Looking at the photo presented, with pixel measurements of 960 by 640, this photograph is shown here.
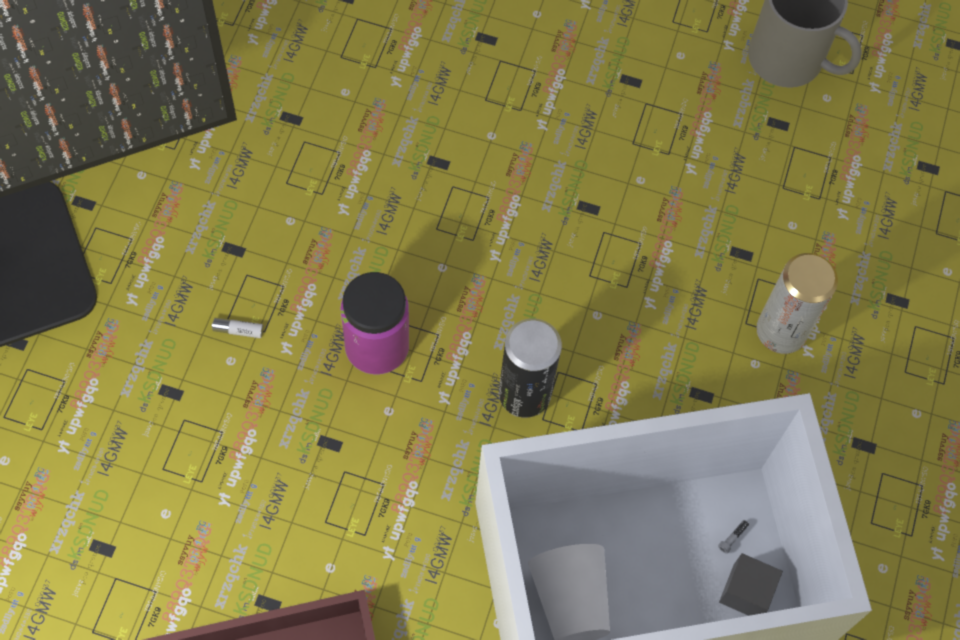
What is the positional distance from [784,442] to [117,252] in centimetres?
70.8

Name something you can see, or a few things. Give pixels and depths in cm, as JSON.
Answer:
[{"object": "mug", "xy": [799, 47], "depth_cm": 164.0}, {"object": "can", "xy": [529, 367], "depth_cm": 141.8}]

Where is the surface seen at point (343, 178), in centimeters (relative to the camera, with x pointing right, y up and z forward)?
(-14.7, 15.2, 164.3)

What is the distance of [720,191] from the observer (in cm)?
165.3

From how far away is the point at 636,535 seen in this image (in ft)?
4.887

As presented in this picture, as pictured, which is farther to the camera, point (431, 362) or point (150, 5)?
point (431, 362)

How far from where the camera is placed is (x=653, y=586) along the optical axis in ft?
4.821

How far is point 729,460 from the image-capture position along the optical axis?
4.844ft

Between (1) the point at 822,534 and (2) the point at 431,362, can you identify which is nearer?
(1) the point at 822,534

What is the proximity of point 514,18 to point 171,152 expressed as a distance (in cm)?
41.4

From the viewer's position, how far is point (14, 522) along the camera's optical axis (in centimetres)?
147.5

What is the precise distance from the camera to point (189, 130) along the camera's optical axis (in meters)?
1.488

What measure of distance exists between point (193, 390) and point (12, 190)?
26.2cm

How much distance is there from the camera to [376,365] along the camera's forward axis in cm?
152.3

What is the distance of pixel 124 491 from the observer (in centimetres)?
149.2

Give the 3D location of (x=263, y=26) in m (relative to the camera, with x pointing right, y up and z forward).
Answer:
(-0.243, 0.330, 1.718)

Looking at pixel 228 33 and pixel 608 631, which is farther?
pixel 228 33

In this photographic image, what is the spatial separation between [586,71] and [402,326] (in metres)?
0.418
